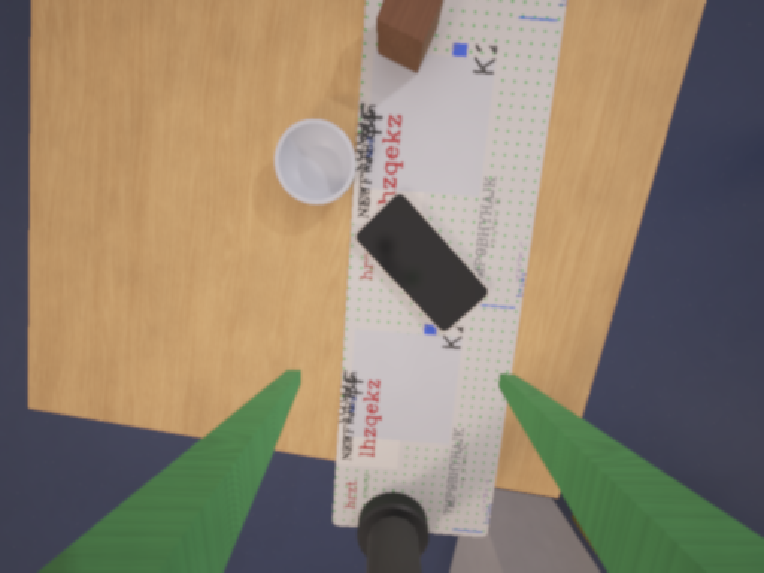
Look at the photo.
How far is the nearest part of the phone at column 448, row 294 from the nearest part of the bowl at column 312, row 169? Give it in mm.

37

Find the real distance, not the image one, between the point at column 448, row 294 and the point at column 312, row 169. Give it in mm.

201

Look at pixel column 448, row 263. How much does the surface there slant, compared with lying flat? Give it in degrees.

0

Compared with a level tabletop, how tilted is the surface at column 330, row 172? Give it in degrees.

0

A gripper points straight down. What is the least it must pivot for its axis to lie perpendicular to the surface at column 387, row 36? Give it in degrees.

90

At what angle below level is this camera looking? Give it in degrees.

82

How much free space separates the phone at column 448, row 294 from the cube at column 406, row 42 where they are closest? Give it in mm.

121

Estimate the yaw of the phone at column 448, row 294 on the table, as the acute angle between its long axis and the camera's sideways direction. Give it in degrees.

47

